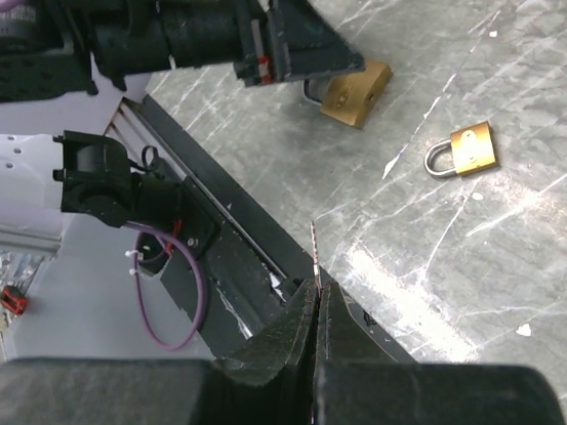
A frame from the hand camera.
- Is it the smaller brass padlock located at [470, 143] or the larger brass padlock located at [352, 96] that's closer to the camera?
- The smaller brass padlock
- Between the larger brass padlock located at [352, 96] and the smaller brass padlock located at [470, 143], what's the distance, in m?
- About 0.132 metres
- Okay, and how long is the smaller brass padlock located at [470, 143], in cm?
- About 5.7 centimetres
